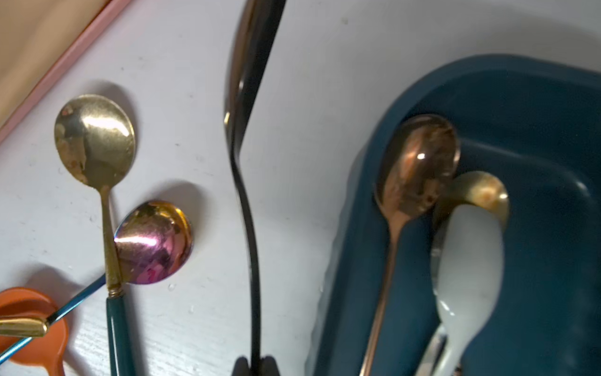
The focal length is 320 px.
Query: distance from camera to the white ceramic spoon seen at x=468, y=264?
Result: About 16.7 cm
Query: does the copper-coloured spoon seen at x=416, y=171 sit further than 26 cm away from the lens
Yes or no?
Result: No
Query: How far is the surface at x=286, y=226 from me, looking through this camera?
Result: About 17.7 cm
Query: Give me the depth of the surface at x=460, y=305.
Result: About 16.6 cm
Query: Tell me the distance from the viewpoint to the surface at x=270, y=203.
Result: About 17.6 cm
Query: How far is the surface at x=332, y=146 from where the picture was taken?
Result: About 18.1 cm
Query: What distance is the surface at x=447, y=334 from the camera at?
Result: About 17.3 cm
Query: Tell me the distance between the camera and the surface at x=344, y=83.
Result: About 18.3 cm
